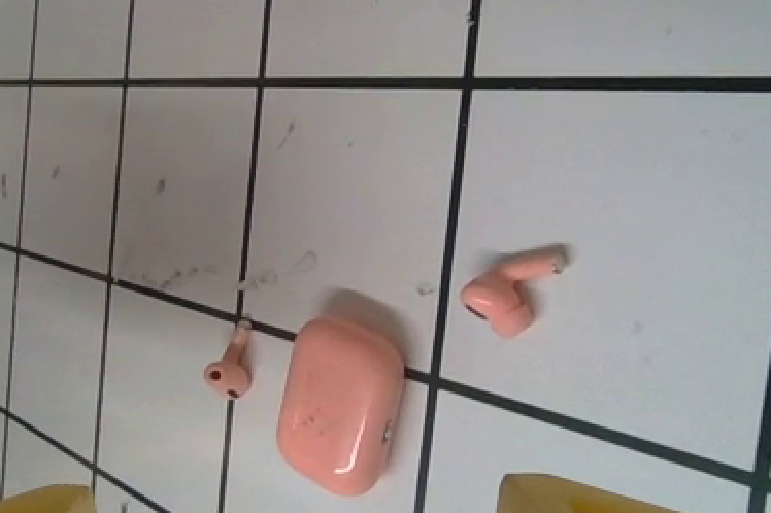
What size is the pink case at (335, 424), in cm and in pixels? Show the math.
Physical size ≈ 5.7 cm
Edges: (321, 485), (358, 327)
Size in the image = √((358 - 321)² + (485 - 327)²) = 162 px
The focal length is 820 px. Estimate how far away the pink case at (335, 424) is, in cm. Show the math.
Distance from the camera = focal length × physical size / size in the image = 820 × 5.7 / 162 = 28.9 cm
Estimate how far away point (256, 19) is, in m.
0.340
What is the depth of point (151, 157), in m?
0.393
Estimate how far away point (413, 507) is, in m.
0.281
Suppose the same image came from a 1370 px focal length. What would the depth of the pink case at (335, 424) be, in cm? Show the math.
Distance from the camera = focal length × physical size / size in the image = 1370 × 5.7 / 162 = 48.2 cm
